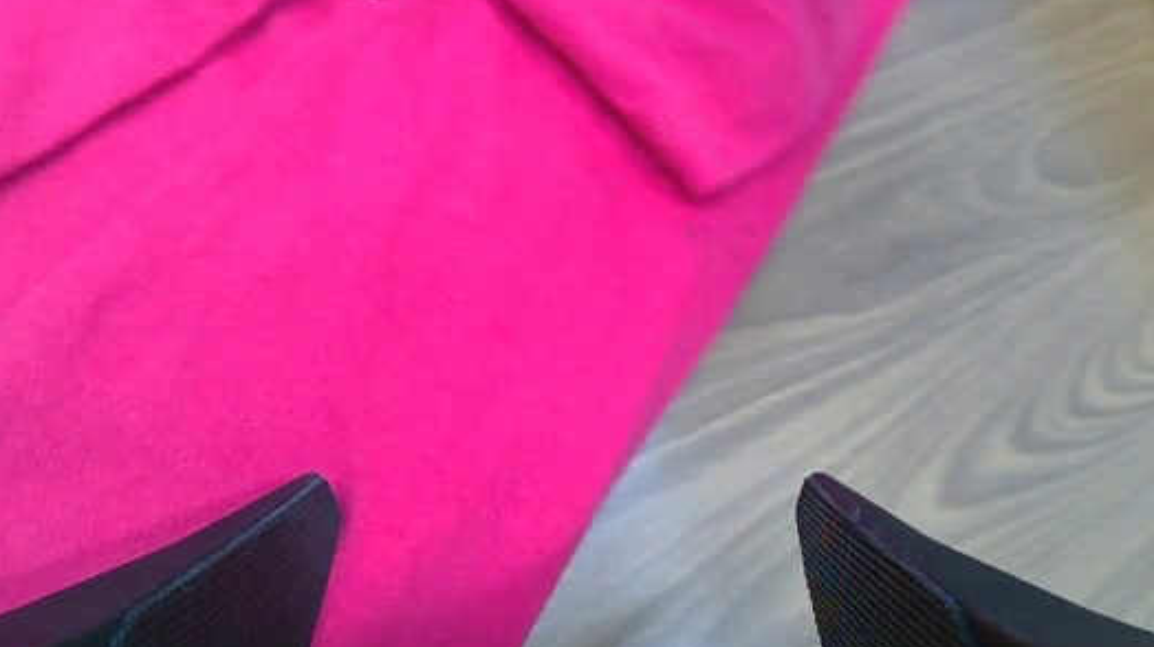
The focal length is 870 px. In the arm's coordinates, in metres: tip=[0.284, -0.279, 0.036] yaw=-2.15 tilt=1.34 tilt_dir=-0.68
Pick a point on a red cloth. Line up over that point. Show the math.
Red cloth: at (375, 170)
Where the gripper would land: (523, 527)
Error right in the picture ~ -0.037 m
Error up in the picture ~ 0.069 m
Picture right, in the arm's axes = (cos(yaw), sin(yaw)) = (cos(-2.15), sin(-2.15)) = (-0.547, -0.837)
Picture up, in the arm's axes = (-sin(yaw), cos(yaw)) = (0.837, -0.547)
Move = error right * picture right + error up * picture up = -0.037 * (-0.547, -0.837) + 0.069 * (0.837, -0.547) = (0.078, -0.007) m
New position = tip + move = (0.284, -0.279) + (0.078, -0.007) = (0.362, -0.286) m
Distance to move = sqrt(0.078**2 + (-0.007)**2) = 0.078 m
Lined up to begin with (within 0.02 m)? 0.078 >= 0.02, so no
